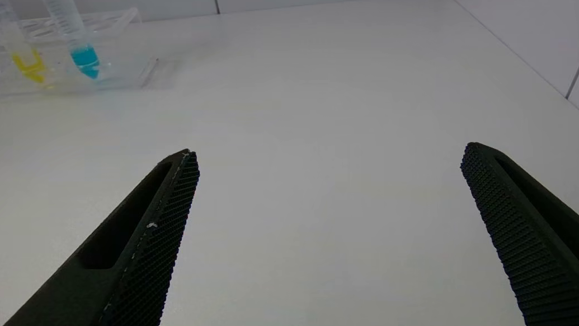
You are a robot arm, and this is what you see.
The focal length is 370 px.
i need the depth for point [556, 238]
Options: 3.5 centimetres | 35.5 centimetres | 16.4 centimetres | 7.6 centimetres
7.6 centimetres
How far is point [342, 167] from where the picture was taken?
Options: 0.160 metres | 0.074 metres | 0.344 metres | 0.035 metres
0.344 metres
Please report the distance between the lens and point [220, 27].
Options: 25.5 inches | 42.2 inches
25.5 inches
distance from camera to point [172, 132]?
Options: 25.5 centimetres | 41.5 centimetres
41.5 centimetres
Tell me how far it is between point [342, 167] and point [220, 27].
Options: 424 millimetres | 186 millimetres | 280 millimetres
424 millimetres
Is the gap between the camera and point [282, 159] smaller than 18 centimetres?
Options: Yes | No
No
